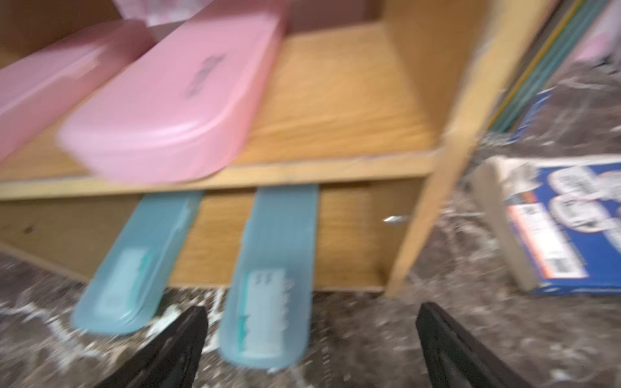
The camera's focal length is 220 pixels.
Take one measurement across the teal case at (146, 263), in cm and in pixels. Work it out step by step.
Actual size: about 7.3 cm
Opposite edges: (112, 245), (169, 276)
Size in the image = sqrt((169 - 112)^2 + (276 - 245)^2) = 65 px
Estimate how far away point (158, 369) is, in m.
0.07
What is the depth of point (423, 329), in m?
0.09
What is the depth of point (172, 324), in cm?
8.1
